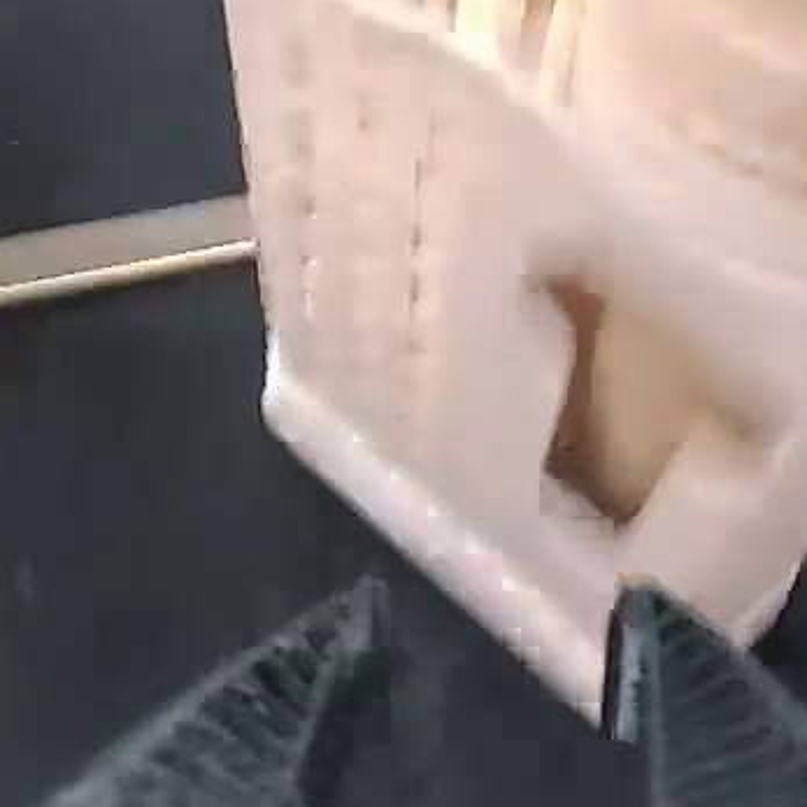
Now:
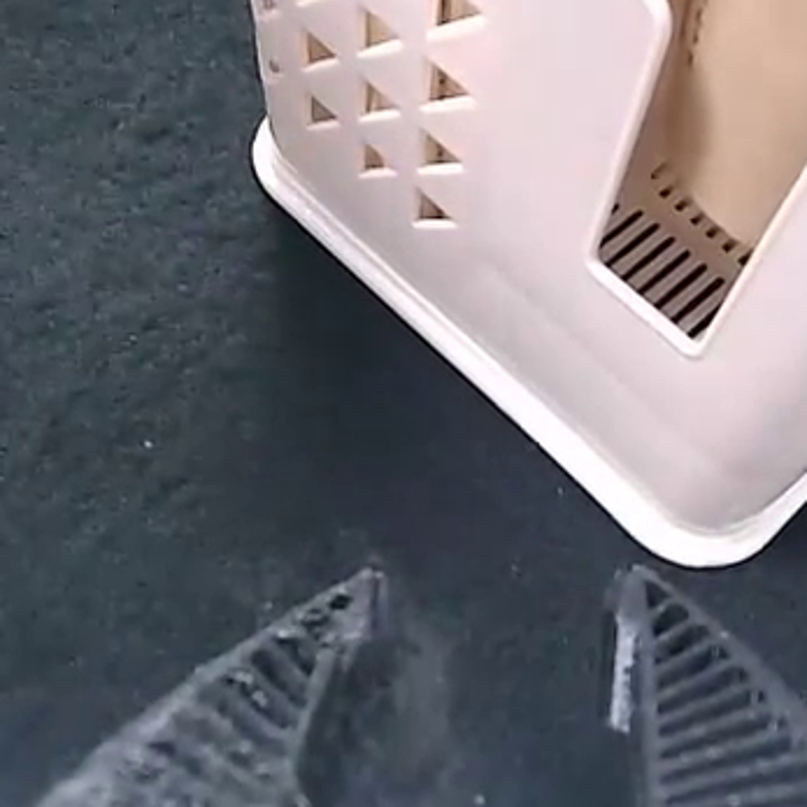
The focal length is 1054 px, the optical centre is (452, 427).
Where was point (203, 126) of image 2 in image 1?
[226, 337]
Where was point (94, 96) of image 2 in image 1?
[136, 313]
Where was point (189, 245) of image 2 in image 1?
[216, 439]
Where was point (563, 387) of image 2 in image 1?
[523, 557]
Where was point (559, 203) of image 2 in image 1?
[511, 430]
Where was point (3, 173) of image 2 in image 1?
[62, 381]
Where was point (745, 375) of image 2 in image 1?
[656, 565]
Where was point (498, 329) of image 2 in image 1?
[470, 508]
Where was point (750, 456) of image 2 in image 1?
hidden
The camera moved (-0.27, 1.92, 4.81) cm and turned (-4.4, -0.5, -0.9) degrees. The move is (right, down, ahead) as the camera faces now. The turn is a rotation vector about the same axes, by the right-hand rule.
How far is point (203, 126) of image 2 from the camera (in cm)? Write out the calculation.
Match in image 1: (226, 337)
Lens distortion: small
Corrected for the turn = (226, 337) rotated by (4.4, 0.5, 0.9) degrees = (236, 251)
Shift in y = 251 - 126 = 125 px
Pixels from centre = 251 - 427 = -176 px
Depth = (focal length * move down - pixels from centre * move ahead) / shift = (1054 * 1.92 - (-176) * 4.81) / 125 = (2023.68 - (-846.56)) / 125 = 2870.24 / 125 = 23.0 cm
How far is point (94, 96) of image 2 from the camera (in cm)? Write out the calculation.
Match in image 1: (136, 313)
Lens distortion: small
Corrected for the turn = (136, 313) rotated by (4.4, 0.5, 0.9) degrees = (145, 226)
Shift in y = 226 - 96 = 130 px
Pixels from centre = 226 - 427 = -201 px
Depth = (focal length * move down - pixels from centre * move ahead) / shift = (1054 * 1.92 - (-201) * 4.81) / 130 = (2023.68 - (-966.81)) / 130 = 2990.49 / 130 = 23.0 cm
